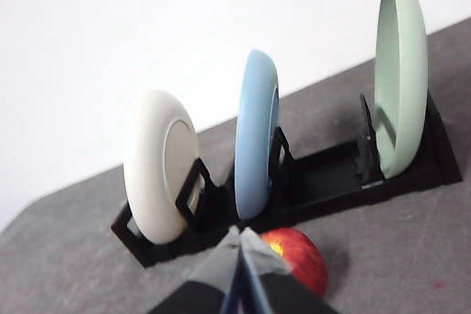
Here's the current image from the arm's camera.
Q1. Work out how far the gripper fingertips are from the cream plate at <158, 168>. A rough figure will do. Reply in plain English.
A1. The distance separating the cream plate at <158, 168> from the fingertips is 34 cm.

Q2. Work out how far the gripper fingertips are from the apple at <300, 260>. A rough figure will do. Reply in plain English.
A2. The distance separating the apple at <300, 260> from the fingertips is 22 cm.

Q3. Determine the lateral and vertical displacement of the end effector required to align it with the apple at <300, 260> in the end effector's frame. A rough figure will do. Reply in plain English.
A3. To line the gripper up with the apple at <300, 260> in its own frame, it should move 5 cm right and 13 cm down.

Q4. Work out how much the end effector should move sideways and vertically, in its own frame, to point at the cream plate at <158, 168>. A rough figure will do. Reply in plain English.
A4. The sideways and vertical offset from the gripper's axis to the cream plate at <158, 168> is 9 cm left and 10 cm down.

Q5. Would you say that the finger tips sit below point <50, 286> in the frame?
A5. No.

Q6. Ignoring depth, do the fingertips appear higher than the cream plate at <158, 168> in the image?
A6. No.

